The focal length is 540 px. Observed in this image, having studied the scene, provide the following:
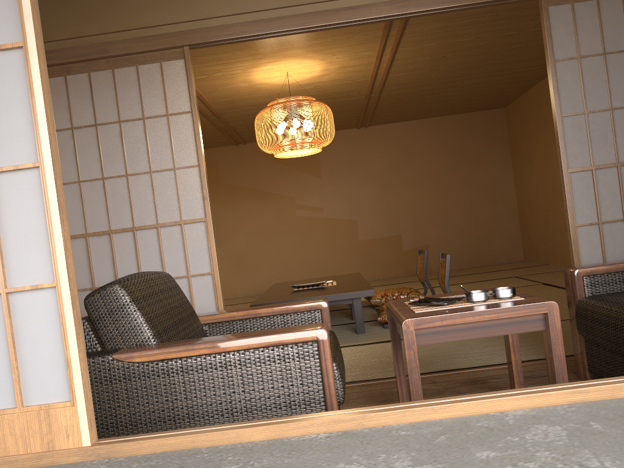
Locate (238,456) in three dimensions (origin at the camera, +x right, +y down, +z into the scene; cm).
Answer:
(-16, 46, 117)

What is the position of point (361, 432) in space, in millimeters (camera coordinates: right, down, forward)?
(112, 422, 1217)

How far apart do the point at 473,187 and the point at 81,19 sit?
6967mm

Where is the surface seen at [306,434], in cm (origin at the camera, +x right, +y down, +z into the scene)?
(-1, 44, 125)

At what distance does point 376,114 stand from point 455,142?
5.22 feet

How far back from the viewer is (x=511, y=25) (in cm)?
490

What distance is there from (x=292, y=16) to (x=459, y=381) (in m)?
2.10

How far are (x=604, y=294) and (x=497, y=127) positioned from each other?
6879 mm

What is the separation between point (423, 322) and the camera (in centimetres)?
187

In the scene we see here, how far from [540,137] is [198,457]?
24.4 ft

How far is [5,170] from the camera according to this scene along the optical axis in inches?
50.3

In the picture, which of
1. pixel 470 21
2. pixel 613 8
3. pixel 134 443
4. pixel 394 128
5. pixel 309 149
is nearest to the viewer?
pixel 134 443

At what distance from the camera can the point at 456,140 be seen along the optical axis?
8749 millimetres

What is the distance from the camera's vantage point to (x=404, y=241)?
8.81m

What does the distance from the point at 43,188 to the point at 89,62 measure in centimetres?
197

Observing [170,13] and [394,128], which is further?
[394,128]

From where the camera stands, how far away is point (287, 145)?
515cm

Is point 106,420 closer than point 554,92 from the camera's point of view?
Yes

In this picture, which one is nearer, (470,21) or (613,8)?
(613,8)

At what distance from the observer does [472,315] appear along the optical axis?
1.86 m

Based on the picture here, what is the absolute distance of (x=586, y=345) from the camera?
8.02 feet

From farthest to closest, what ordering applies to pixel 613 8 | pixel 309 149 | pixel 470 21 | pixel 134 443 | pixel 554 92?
pixel 309 149, pixel 470 21, pixel 613 8, pixel 554 92, pixel 134 443

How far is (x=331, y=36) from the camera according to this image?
4593 millimetres
